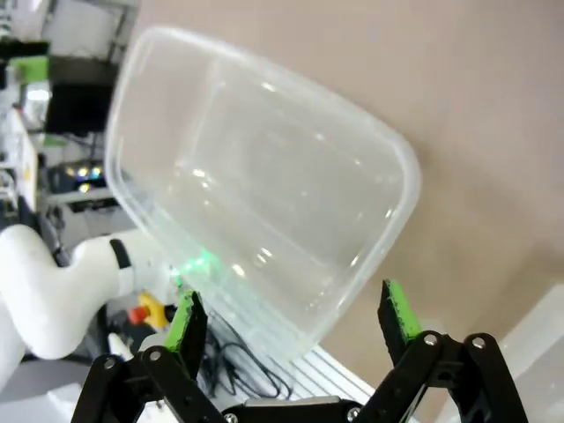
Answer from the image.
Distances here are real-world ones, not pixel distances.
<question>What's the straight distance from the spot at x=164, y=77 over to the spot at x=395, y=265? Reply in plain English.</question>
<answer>It comes to 15.9 inches.</answer>
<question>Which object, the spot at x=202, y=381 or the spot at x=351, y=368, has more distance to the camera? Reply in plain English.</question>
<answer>The spot at x=202, y=381 sits farther back.</answer>
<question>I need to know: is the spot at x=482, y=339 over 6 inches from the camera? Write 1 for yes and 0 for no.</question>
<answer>0</answer>
